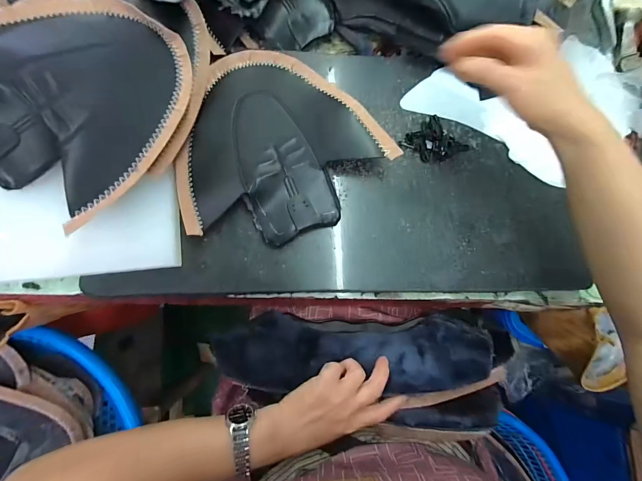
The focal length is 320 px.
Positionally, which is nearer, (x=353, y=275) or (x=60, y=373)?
(x=353, y=275)

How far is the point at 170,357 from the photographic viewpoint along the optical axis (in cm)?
120.7

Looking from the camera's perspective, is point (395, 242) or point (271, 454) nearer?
point (271, 454)

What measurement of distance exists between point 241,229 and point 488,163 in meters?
0.319

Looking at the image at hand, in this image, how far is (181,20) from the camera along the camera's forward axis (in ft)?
1.193

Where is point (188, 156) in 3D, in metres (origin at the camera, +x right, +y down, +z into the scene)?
(-0.150, -0.095, 0.362)

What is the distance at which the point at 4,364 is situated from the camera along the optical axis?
0.510m

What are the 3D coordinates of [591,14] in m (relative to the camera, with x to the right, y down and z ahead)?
(0.385, -0.323, 0.456)

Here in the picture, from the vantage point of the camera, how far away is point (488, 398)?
16.00 inches

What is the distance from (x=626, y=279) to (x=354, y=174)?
27.6 centimetres

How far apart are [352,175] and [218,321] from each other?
1073 mm

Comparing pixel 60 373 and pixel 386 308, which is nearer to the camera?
pixel 386 308

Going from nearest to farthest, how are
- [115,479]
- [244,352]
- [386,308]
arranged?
[115,479], [244,352], [386,308]

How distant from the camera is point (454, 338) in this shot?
1.327 ft

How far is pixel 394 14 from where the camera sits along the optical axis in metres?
0.414

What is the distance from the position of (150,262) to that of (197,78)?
8.32 inches

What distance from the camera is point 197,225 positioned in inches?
13.24

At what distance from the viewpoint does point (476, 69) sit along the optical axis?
30.1 cm

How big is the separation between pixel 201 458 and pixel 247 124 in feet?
1.126

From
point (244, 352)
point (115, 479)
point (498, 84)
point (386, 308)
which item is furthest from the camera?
point (386, 308)

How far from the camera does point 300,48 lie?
429mm

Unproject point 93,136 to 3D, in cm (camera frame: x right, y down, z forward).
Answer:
(-23.9, -10.9, 33.6)

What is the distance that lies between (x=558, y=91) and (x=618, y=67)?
11.08 inches
